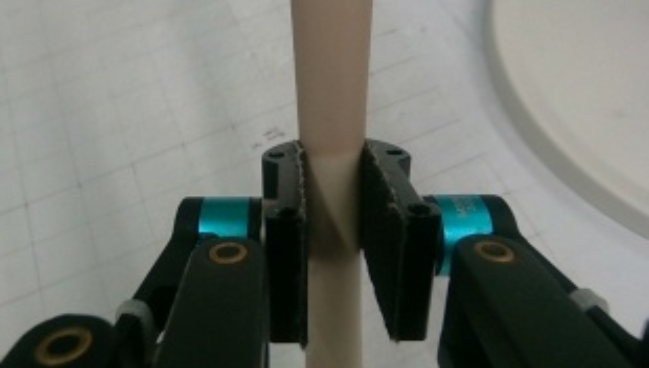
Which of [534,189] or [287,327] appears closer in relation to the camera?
[287,327]

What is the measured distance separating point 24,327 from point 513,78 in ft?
0.726

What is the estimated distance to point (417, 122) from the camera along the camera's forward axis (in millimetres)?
204

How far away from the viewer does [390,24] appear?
227 mm

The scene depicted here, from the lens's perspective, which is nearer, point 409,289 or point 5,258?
point 409,289

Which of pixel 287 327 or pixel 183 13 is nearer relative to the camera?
pixel 287 327

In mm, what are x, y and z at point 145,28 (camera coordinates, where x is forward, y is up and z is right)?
(221, 80, -91)

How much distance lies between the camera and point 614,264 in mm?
182

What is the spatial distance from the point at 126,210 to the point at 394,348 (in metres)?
0.117

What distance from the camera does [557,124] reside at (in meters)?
0.193

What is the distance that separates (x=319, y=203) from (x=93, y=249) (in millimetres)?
120

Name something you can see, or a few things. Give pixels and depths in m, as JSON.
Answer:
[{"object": "held handle", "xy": [333, 65], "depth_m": 0.084}]

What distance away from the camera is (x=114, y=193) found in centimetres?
18.5

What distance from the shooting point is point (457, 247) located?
0.071 metres

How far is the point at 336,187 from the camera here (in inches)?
3.86

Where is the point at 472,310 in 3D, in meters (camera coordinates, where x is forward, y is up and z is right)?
(0.066, -0.017, 0.020)

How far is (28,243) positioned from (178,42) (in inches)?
4.50

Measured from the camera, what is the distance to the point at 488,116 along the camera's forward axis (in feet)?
0.678
